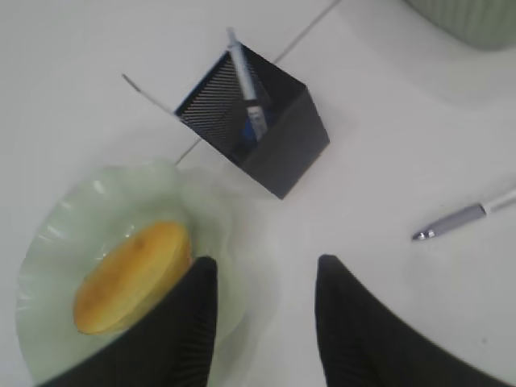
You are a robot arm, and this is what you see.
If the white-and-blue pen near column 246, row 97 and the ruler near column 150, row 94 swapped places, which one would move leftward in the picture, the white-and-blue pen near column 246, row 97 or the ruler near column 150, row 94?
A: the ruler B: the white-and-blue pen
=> B: the white-and-blue pen
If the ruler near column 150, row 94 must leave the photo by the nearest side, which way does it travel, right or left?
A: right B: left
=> B: left
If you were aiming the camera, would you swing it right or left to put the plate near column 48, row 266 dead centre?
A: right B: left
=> B: left
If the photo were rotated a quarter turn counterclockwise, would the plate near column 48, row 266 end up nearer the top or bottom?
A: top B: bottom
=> B: bottom
